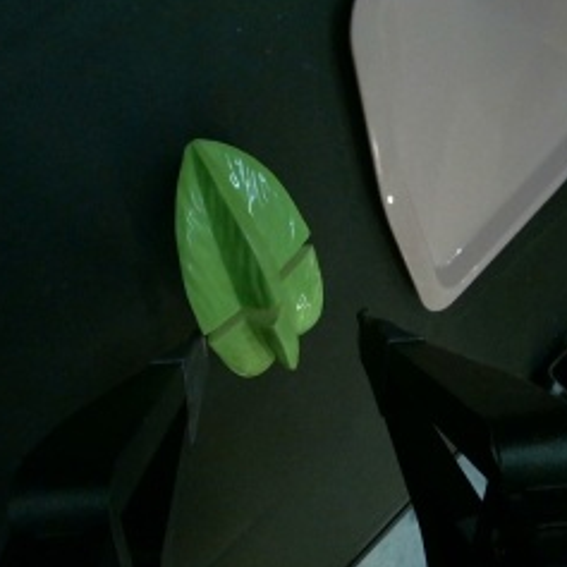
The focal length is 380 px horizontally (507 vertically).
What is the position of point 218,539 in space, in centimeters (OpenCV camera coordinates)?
(-3.9, 11.6, 22.4)

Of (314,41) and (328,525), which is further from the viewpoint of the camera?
(328,525)

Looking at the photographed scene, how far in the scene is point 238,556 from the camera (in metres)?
0.235

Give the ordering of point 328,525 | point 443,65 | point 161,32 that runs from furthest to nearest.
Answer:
point 328,525 → point 443,65 → point 161,32

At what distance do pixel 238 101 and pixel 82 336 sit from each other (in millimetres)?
97

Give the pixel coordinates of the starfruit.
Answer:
[247, 252]

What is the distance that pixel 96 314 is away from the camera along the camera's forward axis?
154 mm

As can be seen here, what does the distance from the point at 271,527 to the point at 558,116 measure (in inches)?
10.12

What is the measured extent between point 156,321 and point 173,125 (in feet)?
0.210

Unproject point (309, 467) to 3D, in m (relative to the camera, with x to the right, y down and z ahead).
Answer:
(0.016, 0.086, 0.235)

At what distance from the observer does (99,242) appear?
146mm

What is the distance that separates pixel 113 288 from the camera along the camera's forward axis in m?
0.153

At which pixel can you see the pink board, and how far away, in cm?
(496, 94), 20.0 cm

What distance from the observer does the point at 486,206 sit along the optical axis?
0.222 metres

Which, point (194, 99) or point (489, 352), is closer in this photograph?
point (194, 99)

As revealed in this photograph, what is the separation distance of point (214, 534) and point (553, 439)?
0.644 ft

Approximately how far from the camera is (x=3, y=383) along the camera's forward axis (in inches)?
5.82

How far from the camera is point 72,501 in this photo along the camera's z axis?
0.068 m

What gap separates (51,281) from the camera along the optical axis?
14.3 centimetres
